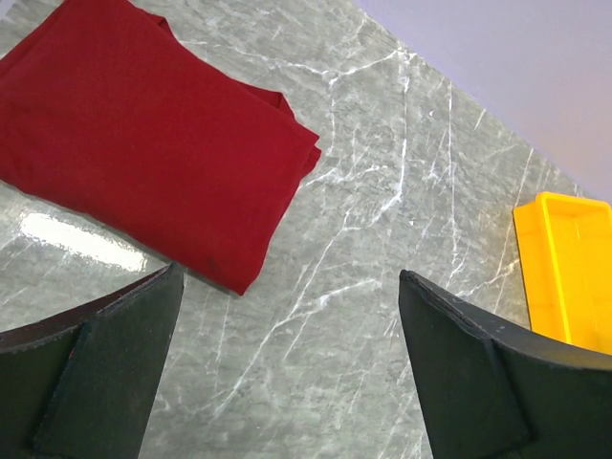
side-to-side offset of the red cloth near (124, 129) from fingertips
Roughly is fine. I'd say 0.17 m to the left.
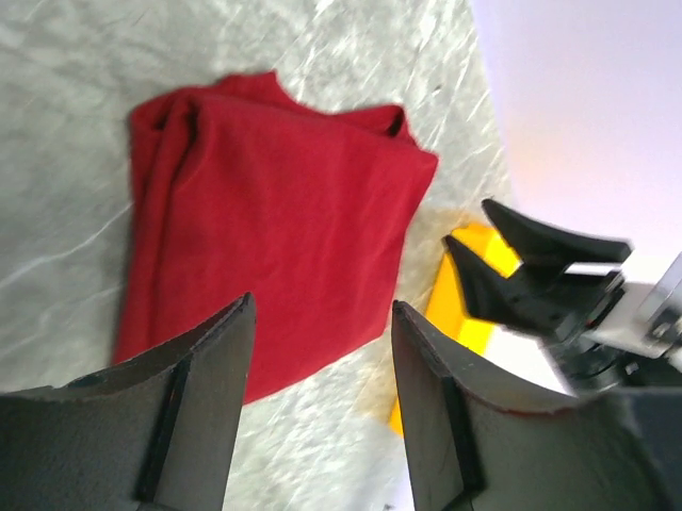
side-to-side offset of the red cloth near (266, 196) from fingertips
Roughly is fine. I'd say 0.04 m to the left.
